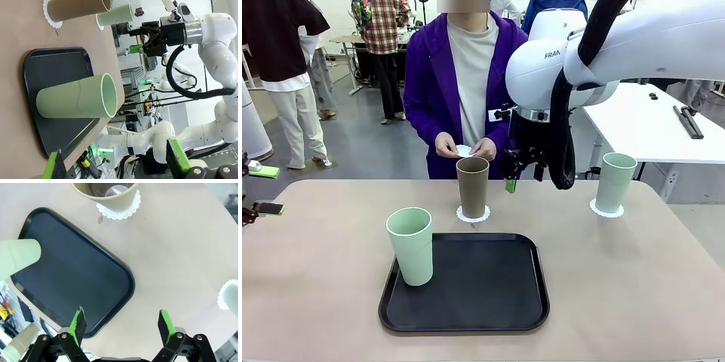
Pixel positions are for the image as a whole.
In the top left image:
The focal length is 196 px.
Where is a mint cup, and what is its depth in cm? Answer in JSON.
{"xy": [75, 98], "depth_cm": 35.0}
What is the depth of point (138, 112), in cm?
252.1
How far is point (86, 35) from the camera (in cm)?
71.7
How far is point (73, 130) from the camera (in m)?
0.513
